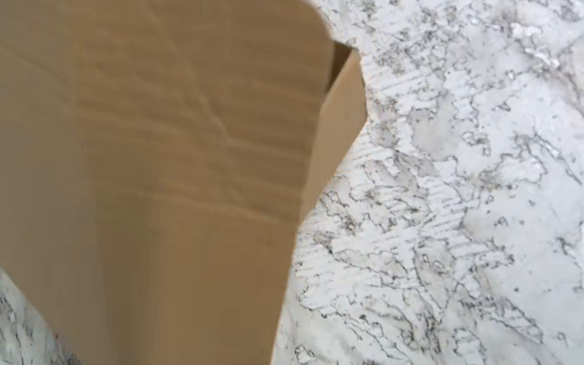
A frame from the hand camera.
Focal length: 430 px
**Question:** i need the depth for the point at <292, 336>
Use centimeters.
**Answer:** about 23.1 cm

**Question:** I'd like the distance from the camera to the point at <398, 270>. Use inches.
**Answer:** about 9.1 in

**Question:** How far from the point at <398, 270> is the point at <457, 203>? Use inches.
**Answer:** about 1.6 in

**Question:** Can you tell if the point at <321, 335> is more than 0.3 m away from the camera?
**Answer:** no

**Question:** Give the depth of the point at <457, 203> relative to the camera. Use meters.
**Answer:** about 0.232 m

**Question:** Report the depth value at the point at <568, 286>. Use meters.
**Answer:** about 0.220 m

